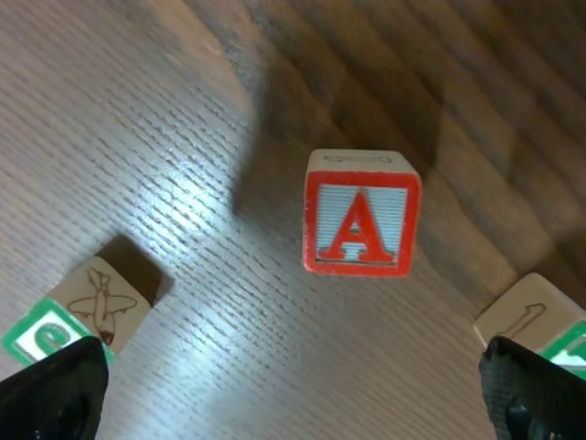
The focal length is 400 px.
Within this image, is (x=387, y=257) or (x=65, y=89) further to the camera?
(x=65, y=89)

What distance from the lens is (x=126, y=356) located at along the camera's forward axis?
0.549ft

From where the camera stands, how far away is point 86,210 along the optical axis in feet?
0.47

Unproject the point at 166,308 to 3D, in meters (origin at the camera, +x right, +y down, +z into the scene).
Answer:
(-0.050, 0.035, 0.157)

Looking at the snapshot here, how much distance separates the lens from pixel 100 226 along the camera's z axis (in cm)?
14.7

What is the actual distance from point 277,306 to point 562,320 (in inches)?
3.65

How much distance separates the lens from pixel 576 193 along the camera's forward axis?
12.9 cm

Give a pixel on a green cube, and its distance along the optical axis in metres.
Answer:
(79, 320), 0.126 metres

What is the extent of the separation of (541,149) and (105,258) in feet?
0.52

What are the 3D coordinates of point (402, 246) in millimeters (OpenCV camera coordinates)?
(29, 7, 107)

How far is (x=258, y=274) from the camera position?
14.9 cm

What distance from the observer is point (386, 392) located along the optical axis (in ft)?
0.54

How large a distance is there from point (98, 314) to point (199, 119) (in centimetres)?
7.4

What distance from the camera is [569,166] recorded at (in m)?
0.13

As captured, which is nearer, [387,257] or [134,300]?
[387,257]

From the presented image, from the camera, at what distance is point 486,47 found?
0.12 meters

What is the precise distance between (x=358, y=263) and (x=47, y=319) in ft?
0.33

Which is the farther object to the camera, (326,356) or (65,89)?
(326,356)
